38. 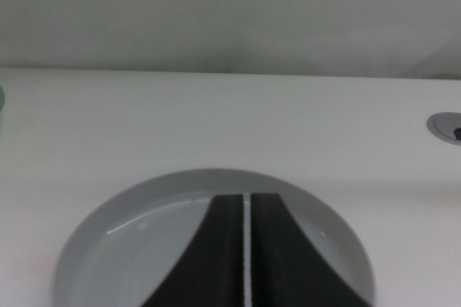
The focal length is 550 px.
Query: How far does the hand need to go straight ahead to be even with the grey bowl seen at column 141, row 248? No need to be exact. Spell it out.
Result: Nineteen centimetres
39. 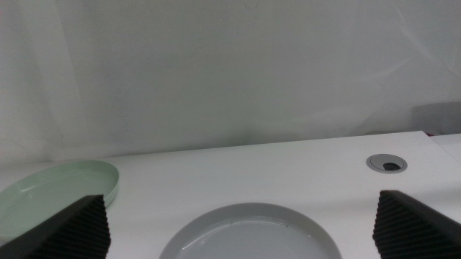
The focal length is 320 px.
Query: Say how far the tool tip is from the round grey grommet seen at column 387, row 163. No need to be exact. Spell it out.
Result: Forty-five centimetres
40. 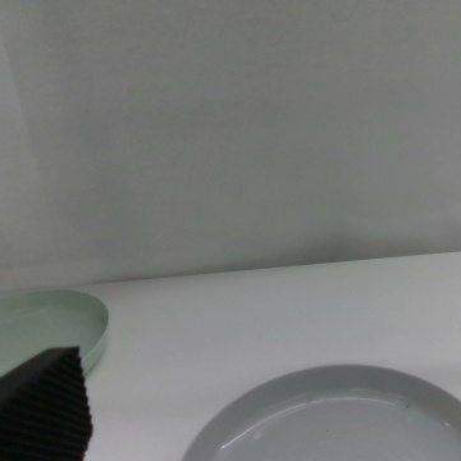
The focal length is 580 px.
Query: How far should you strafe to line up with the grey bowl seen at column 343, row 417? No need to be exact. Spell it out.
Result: Right by two centimetres
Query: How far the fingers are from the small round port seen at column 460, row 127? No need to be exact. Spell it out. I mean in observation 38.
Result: Forty-five centimetres
